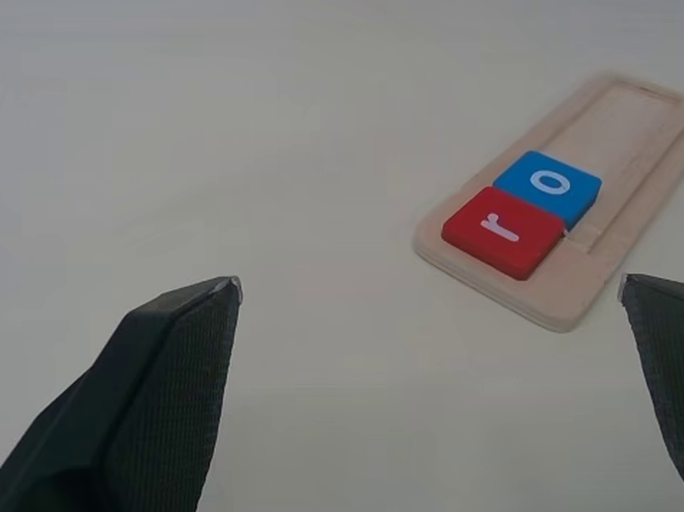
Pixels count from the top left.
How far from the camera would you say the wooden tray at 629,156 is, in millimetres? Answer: The wooden tray at 629,156 has a depth from the camera of 241 mm.
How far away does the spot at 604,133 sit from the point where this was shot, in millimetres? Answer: As far as I can tell, the spot at 604,133 is 256 mm from the camera.
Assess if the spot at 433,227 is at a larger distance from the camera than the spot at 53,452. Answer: yes
